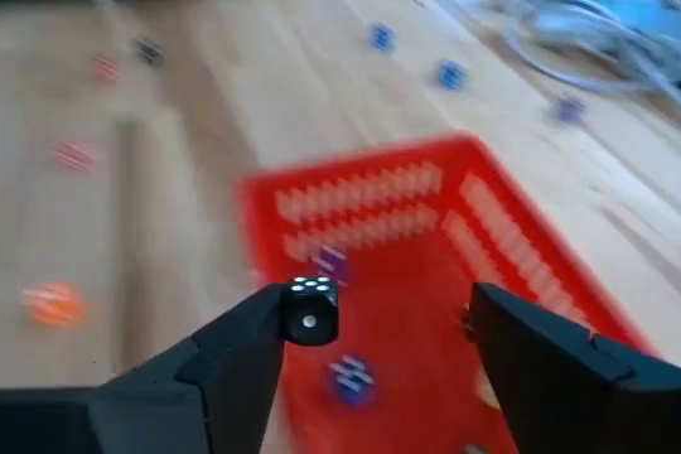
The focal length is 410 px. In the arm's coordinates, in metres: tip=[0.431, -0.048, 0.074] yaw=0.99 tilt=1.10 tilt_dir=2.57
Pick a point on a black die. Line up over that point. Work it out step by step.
Black die: pixel (310, 294)
Going straight down, the gripper lands at: (374, 398)
Gap right in the picture: about -0.019 m
Gap up in the picture: about -0.006 m (measured parallel to the ground, though from here the point appears above the landing spot)
Picture right, in the arm's axes = (cos(yaw), sin(yaw)) = (cos(0.99), sin(0.99)) = (0.549, 0.836)
Picture up, in the arm's axes = (-sin(yaw), cos(yaw)) = (-0.836, 0.549)
Move = gap right * picture right + gap up * picture up = -0.019 * (0.549, 0.836) + (-0.006) * (-0.836, 0.549) = (-0.005, -0.019) m
Target = tip + move = (0.431, -0.048) + (-0.005, -0.019) = (0.426, -0.067) m
Length of the move = sqrt((-0.005)^2 + (-0.019)^2) = 0.01965 m
Already lined up (within 0.02 m)? 0.01965 < 0.02, so yes
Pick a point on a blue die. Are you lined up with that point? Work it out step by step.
Blue die: pixel (351, 371)
Going straight down, the gripper lands at: (374, 398)
Gap right in the picture: about -0.009 m
Gap up in the picture: about 0.010 m
Picture right, in the arm's axes = (cos(yaw), sin(yaw)) = (cos(0.99), sin(0.99)) = (0.549, 0.836)
Picture up, in the arm's axes = (-sin(yaw), cos(yaw)) = (-0.836, 0.549)
Move = gap right * picture right + gap up * picture up = -0.009 * (0.549, 0.836) + 0.010 * (-0.836, 0.549) = (-0.013, -0.002) m
Target = tip + move = (0.431, -0.048) + (-0.013, -0.002) = (0.418, -0.050) m
Length of the move = sqrt((-0.013)^2 + (-0.002)^2) = 0.013 m
Lined up (within 0.02 m)? 0.013 < 0.02, so yes
